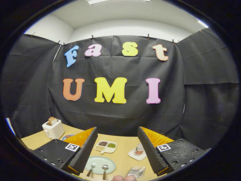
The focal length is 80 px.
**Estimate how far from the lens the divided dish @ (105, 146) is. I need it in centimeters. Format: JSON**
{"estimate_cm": 45}

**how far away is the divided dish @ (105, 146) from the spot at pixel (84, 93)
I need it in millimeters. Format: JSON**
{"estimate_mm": 655}

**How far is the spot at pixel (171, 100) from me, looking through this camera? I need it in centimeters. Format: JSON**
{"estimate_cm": 76}

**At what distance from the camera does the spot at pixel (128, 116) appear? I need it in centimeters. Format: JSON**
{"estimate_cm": 79}

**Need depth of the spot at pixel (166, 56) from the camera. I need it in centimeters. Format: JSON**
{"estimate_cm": 85}

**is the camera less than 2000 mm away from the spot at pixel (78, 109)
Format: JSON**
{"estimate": true}

